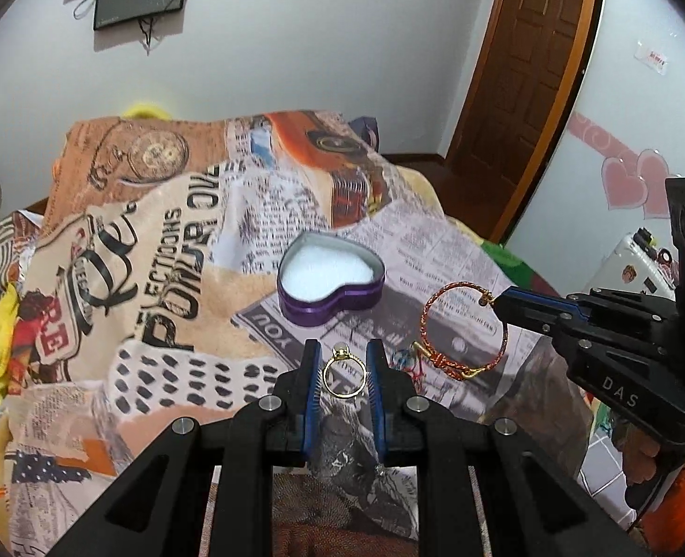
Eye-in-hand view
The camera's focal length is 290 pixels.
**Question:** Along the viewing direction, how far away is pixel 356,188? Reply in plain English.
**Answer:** The estimated depth of pixel 356,188 from the camera is 42.9 cm.

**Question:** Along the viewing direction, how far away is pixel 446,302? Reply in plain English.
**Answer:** The estimated depth of pixel 446,302 from the camera is 28.3 cm.

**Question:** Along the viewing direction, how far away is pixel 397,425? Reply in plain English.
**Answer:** The estimated depth of pixel 397,425 from the camera is 7.2 cm.

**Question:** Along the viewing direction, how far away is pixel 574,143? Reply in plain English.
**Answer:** The estimated depth of pixel 574,143 from the camera is 78.0 cm.

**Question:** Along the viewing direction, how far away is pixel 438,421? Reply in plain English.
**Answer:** The estimated depth of pixel 438,421 from the camera is 6.9 cm.

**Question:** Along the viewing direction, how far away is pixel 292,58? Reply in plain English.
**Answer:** The estimated depth of pixel 292,58 from the camera is 109.3 cm.

